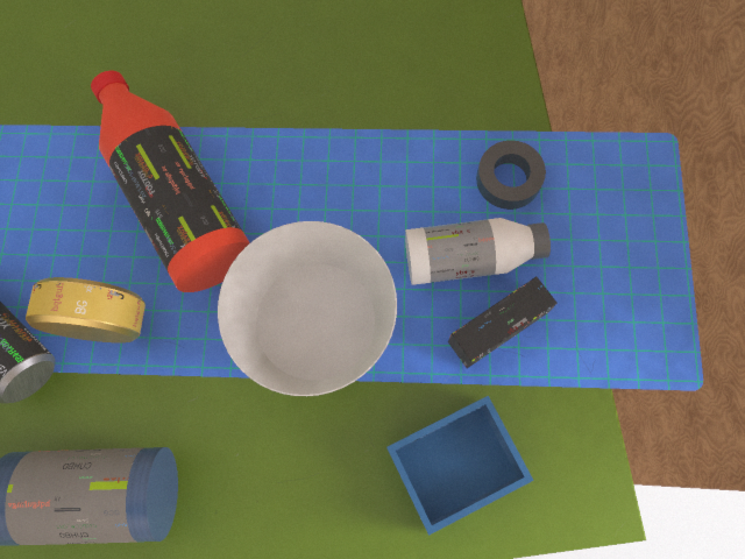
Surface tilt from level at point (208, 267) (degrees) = 90
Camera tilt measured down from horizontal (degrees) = 74
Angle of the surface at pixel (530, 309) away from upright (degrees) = 90
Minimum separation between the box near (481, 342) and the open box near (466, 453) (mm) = 28
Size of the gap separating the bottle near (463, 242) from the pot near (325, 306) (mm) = 24
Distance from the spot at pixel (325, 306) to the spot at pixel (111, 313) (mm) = 170
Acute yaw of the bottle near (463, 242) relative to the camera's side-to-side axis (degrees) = 7
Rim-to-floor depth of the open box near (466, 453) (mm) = 30
